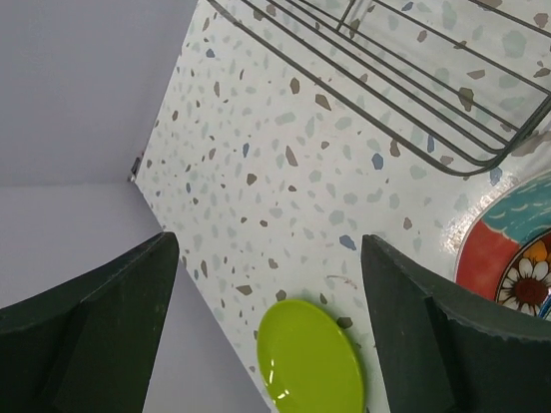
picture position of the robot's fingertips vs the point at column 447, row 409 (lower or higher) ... higher
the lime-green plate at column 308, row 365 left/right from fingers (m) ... right 0.030
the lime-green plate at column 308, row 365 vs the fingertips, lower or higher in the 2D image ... lower
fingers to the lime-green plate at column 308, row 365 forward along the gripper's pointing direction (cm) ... 4.9
